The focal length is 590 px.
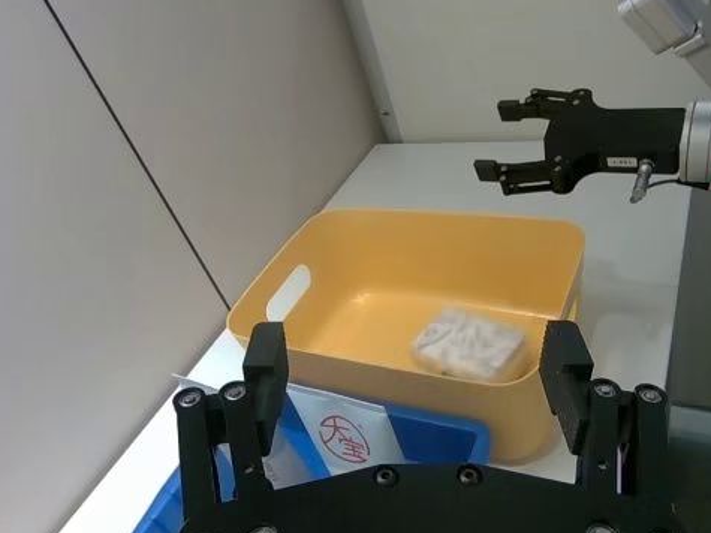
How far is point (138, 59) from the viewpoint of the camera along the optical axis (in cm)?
56.2

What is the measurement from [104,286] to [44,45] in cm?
20.9

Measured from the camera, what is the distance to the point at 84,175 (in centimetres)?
52.8

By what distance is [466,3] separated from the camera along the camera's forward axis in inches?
30.21

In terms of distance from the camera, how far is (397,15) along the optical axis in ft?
2.719

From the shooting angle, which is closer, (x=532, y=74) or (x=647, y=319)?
(x=647, y=319)

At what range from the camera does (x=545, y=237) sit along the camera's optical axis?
54.8cm

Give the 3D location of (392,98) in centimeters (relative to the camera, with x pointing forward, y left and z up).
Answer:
(93.8, -6.1, 26.8)

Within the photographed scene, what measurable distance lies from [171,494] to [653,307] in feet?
1.554

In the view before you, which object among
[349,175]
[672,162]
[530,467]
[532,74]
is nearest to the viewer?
[672,162]

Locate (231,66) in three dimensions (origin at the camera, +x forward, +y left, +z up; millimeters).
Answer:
(674, 139, 225)

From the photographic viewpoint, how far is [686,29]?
0.315 metres

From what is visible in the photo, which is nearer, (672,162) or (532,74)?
(672,162)

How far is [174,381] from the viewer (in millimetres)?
650

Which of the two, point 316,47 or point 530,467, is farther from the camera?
point 316,47

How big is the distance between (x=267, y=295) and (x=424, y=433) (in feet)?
0.730

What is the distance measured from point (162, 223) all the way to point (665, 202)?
0.565m

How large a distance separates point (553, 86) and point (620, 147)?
0.428 m

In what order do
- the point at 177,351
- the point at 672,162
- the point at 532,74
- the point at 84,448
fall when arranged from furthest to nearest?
the point at 532,74 > the point at 177,351 > the point at 84,448 > the point at 672,162

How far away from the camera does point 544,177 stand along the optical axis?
0.434 metres

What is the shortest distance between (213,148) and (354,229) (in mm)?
180

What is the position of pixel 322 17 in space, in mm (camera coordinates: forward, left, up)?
(821, 45, 345)

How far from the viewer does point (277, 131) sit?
76.8cm
